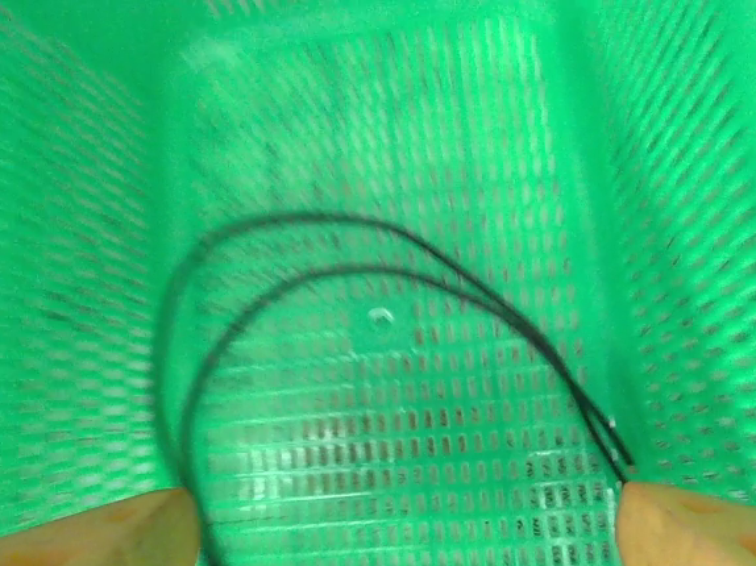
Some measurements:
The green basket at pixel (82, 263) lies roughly 0.17 metres from the fingertips.
